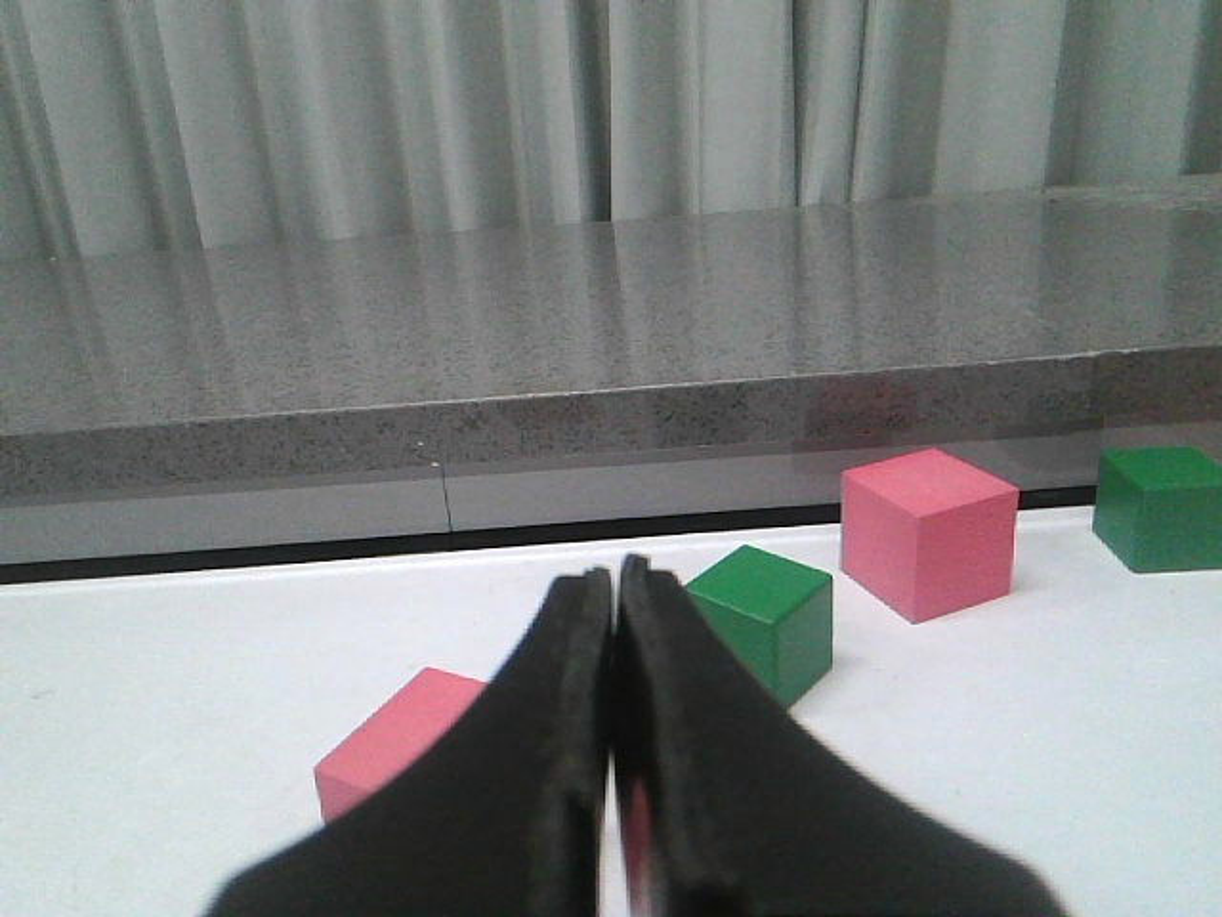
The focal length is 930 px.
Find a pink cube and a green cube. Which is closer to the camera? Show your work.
Pink cube: at (927, 520), depth ≈ 43.9 cm
Green cube: at (766, 602), depth ≈ 39.7 cm
Compare the depths: 39.7 < 43.9
Closer to the camera: green cube
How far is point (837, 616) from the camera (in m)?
0.470
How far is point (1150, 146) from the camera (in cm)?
111.8
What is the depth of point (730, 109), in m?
1.078
